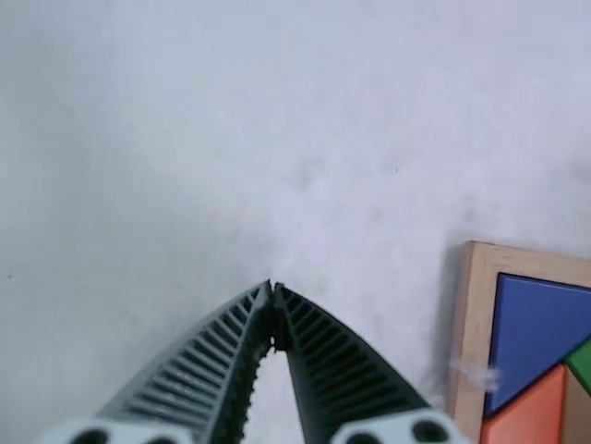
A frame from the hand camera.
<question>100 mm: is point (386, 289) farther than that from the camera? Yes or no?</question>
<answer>yes</answer>
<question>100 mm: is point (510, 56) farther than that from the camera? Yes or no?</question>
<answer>yes</answer>
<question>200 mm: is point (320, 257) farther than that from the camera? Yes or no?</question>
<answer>no</answer>
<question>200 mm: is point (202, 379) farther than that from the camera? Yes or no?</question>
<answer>no</answer>
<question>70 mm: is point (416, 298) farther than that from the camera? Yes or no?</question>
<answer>yes</answer>
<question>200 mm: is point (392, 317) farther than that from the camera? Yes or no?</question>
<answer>no</answer>
